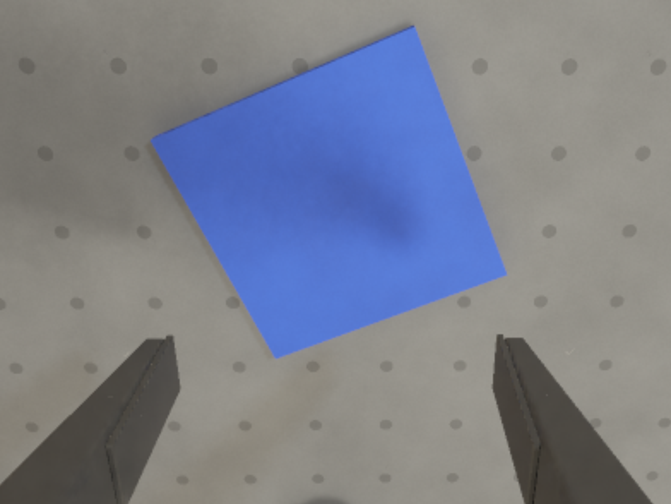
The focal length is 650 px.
1. Please estimate how far pixel (416,271) lies from pixel (245,474). Use mm.
My estimate is 119 millimeters.
2. Tell me the distance between the camera and pixel (259,218). Use mm.
220 millimeters or so.
3. distance from camera to the tile near (336,196) (mm)?
Its depth is about 216 millimeters.
4. Depth estimate for pixel (546,4), please. Use mm.
About 191 millimeters from the camera.
5. Tell me how far into the scene pixel (416,271) sits, measured from the camera. Use mm.
The depth is 226 millimeters.
6. Camera-to-pixel (593,396) range (mm)?
Maybe 252 millimeters.
